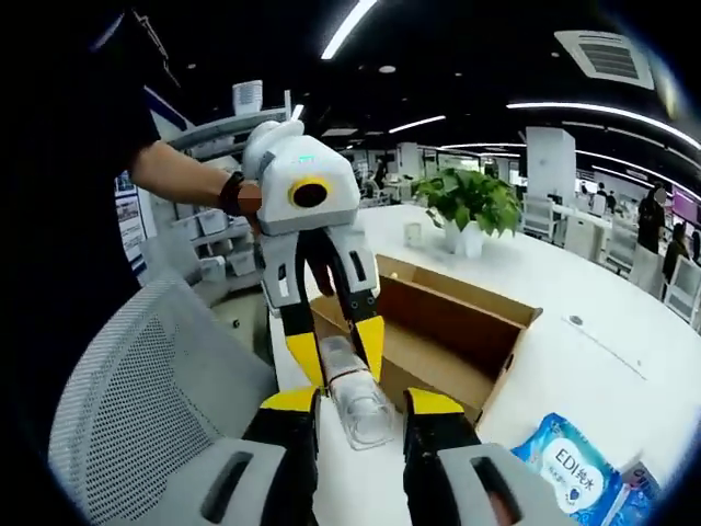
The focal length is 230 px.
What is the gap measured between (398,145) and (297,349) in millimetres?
6711

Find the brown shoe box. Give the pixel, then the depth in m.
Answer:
(438, 329), 0.368 m

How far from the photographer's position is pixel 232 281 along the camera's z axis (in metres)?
2.199

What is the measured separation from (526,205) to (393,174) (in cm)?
397.1

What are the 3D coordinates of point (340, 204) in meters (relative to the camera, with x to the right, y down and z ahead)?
(-0.015, -0.054, 0.155)

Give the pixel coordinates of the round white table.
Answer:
(592, 329)

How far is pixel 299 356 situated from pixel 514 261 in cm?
78.4

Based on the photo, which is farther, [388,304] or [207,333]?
[388,304]

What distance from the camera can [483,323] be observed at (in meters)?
0.298

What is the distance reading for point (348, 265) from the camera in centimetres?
17.4

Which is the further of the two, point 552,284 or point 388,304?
point 552,284

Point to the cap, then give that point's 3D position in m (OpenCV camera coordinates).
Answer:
[362,413], at (0.000, 0.065, 0.101)

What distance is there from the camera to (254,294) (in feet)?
7.189

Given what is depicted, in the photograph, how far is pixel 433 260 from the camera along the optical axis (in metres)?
0.715

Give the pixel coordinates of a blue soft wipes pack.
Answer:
(563, 466)

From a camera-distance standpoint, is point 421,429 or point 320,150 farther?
point 320,150

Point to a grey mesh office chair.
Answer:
(142, 406)

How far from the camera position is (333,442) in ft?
0.748

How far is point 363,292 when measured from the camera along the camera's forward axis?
0.170m

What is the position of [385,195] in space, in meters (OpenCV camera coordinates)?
(0.609, -2.193, 5.594)

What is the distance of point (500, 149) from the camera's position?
14.701ft

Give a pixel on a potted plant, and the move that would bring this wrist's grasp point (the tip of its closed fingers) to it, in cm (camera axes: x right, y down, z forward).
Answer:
(471, 197), offset (32.1, -30.8, 48.1)

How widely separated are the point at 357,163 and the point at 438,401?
6.574 metres
